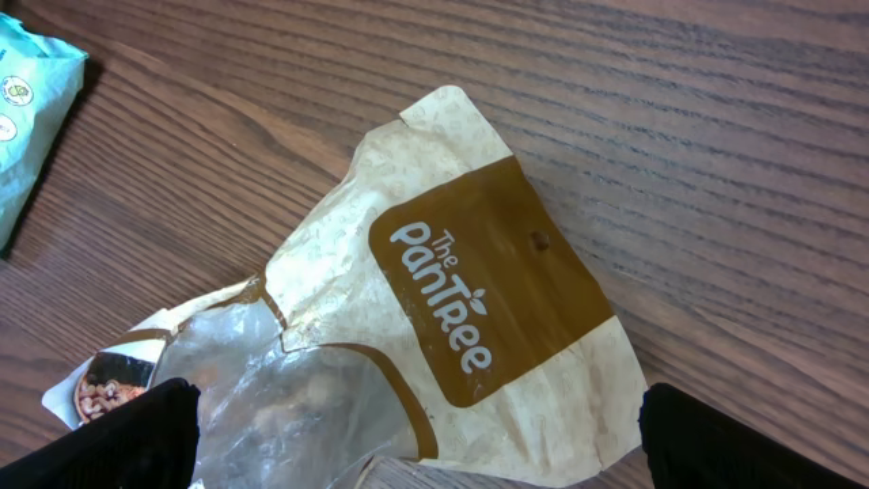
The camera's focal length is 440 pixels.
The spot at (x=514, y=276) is 0.033 m above the table.
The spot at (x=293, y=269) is 0.033 m above the table.
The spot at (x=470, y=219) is 0.030 m above the table.
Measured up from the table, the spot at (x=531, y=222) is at 0.020 m.
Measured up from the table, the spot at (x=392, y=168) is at 0.025 m.
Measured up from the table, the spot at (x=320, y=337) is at 0.037 m.
